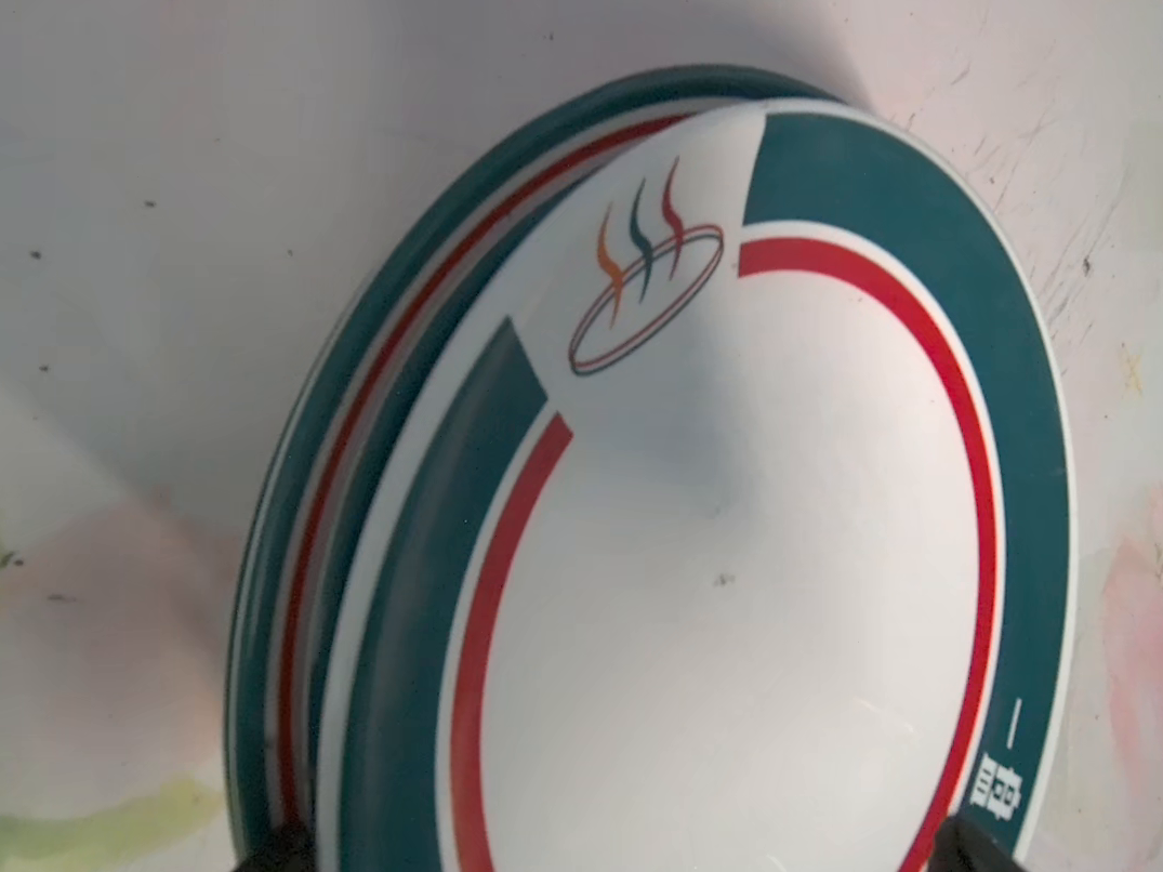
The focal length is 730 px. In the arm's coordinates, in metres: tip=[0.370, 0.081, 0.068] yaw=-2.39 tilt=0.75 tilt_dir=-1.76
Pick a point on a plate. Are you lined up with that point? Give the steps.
Plate: pixel (698, 622)
Spot straight below the gripper: (452, 689)
Offset right in the image ≈ 0.038 m
Offset up in the image ≈ 0.011 m
Image right, in the arm's axes = (cos(yaw), sin(yaw)) = (cos(-2.39), sin(-2.39)) = (-0.731, -0.683)
Image up, in the arm's axes = (-sin(yaw), cos(yaw)) = (0.683, -0.731)
Move = offset right × image right + offset up × image up = 0.038 × (-0.731, -0.683) + 0.011 × (0.683, -0.731) = (-0.020, -0.034) m
Goal = tip + move = (0.370, 0.081) + (-0.020, -0.034) = (0.350, 0.047) m
Length of the move = √((-0.020)² + (-0.034)²) = 0.039 m
Lined up (within 0.02 m)? 0.039 ≥ 0.02, so no
